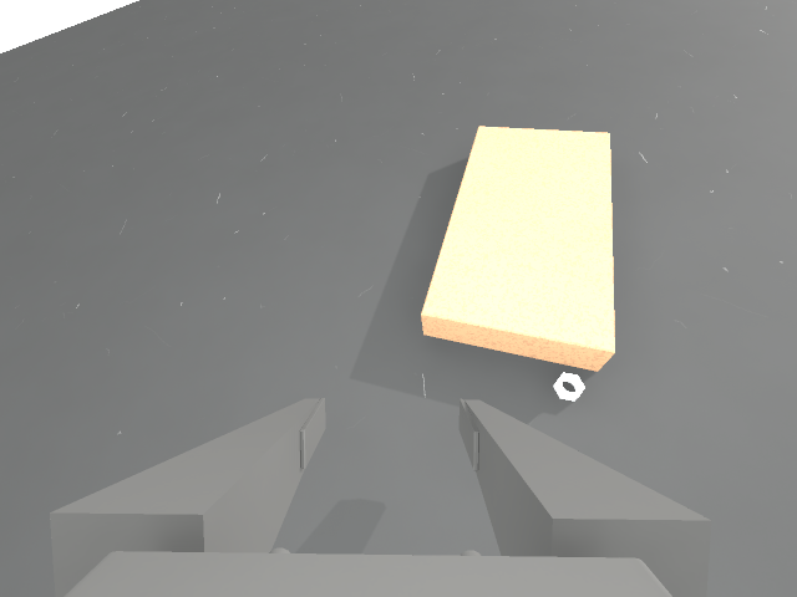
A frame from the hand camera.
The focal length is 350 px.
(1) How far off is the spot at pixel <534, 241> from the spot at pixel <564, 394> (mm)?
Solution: 94
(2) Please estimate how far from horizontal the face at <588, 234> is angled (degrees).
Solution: 0
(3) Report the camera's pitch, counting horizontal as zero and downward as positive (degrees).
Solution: 56
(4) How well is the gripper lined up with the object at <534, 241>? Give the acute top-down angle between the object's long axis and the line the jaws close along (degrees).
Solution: 74
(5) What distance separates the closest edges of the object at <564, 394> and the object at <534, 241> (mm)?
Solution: 7
